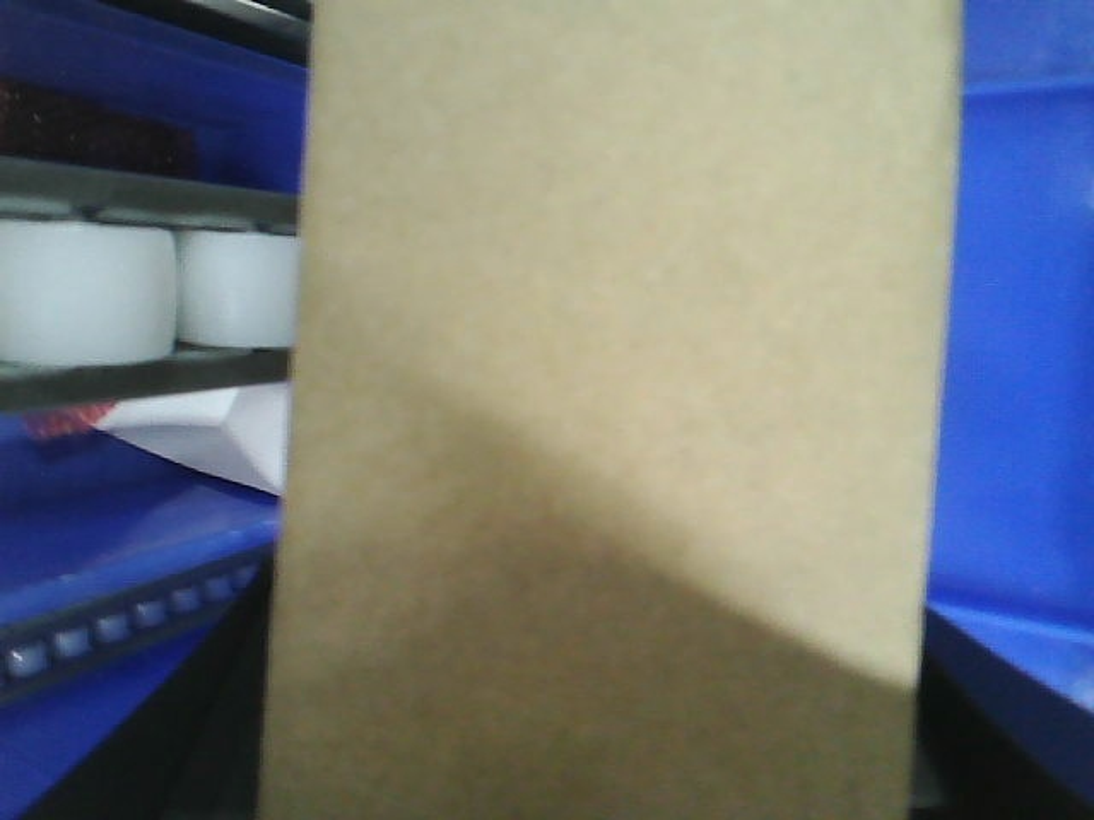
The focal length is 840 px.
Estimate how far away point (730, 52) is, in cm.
7.0
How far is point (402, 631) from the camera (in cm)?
7.3
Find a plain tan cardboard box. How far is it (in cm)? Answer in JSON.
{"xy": [602, 576], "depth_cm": 7.2}
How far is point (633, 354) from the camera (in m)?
0.07
